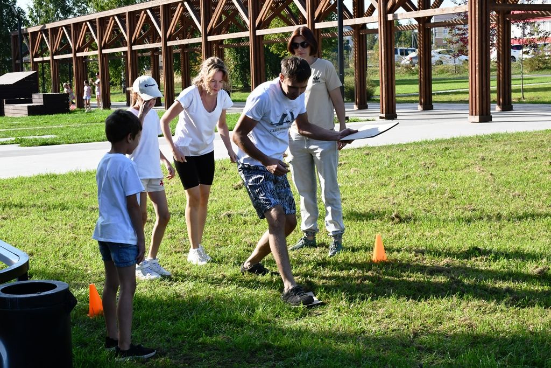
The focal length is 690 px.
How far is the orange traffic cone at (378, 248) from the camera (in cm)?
591.4
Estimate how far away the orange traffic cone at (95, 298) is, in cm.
485.5
